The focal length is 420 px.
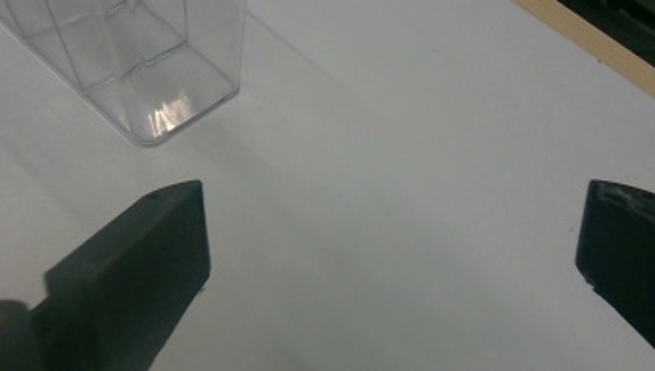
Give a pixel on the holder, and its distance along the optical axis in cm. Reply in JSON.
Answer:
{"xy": [120, 29], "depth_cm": 13.5}

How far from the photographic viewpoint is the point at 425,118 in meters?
0.241

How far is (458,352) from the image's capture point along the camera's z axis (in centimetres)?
17.6

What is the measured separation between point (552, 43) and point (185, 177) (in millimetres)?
288

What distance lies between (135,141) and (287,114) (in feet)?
0.240

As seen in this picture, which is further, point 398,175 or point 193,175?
point 398,175

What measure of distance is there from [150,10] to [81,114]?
0.081m

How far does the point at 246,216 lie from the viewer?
18.7cm

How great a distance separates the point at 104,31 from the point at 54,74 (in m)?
0.092

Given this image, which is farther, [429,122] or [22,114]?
[429,122]

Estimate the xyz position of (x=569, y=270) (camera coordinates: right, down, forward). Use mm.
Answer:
(125, 44, 208)

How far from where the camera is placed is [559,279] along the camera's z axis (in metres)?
0.205

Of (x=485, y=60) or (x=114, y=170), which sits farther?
(x=485, y=60)

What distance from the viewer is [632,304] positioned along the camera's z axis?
0.073 meters

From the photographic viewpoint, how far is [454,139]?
0.237 m

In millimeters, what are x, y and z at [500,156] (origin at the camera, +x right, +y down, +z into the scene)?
(101, -17, 238)

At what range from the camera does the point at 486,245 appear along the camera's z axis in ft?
0.675

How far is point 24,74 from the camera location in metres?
0.200
